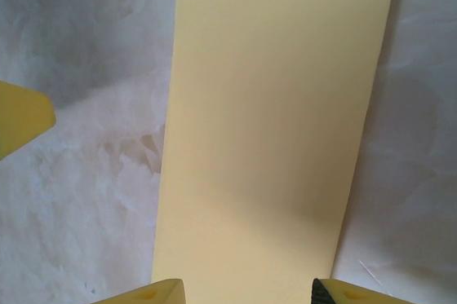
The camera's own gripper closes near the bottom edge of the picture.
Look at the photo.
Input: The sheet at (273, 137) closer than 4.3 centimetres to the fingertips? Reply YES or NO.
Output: NO.
